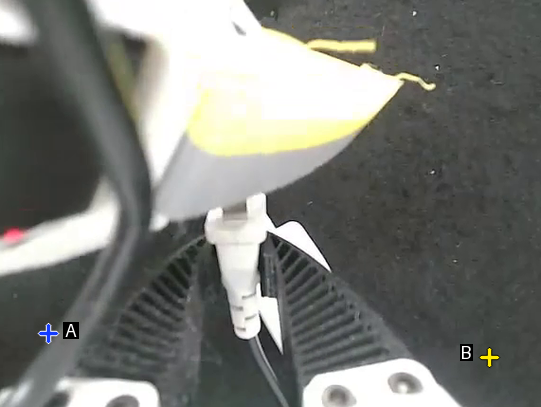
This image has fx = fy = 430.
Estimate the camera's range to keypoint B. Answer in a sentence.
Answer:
From where the picture was taken, keypoint B is about 17.4 cm away.
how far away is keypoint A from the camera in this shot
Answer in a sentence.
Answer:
The camera sees keypoint A at a depth of 16.1 cm.
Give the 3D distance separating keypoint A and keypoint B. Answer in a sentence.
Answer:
The distance separating keypoint A and keypoint B is roughly 17.0 cm.
